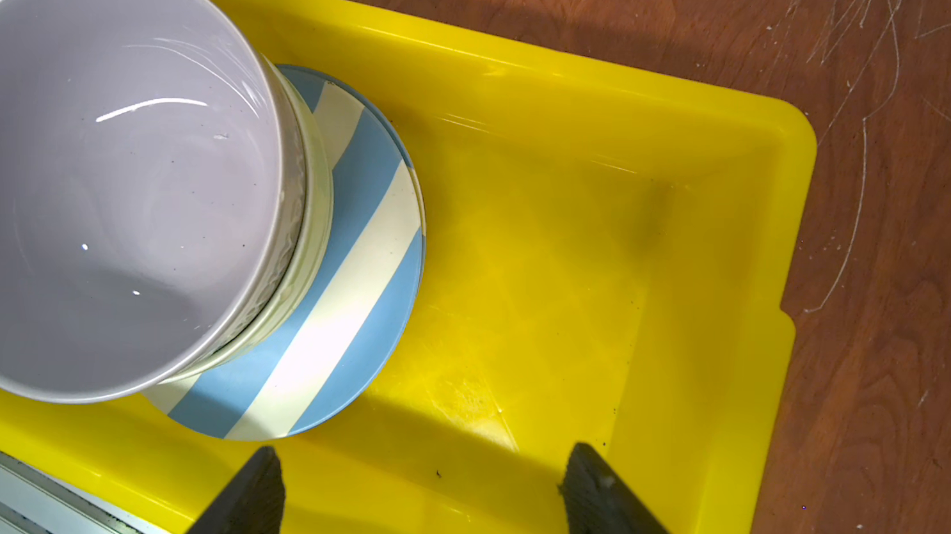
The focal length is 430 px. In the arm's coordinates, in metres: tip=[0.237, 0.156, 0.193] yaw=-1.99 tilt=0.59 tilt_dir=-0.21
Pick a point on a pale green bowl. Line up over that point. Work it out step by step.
Pale green bowl: at (315, 221)
Spot straight below the gripper: (457, 340)
Gap right in the image ≈ -0.055 m
Gap up in the image ≈ 0.061 m
Image right, in the arm's axes = (cos(yaw), sin(yaw)) = (cos(-1.99), sin(-1.99)) = (-0.407, -0.913)
Image up, in the arm's axes = (-sin(yaw), cos(yaw)) = (0.913, -0.407)
Move = gap right * image right + gap up * image up = -0.055 * (-0.407, -0.913) + 0.061 * (0.913, -0.407) = (0.078, 0.025) m
New position = tip + move = (0.237, 0.156) + (0.078, 0.025) = (0.315, 0.181) m
Distance to move = sqrt(0.078^2 + 0.025^2) = 0.082 m
Lined up before the move (within 0.02 m)? 0.082 >= 0.02, so no
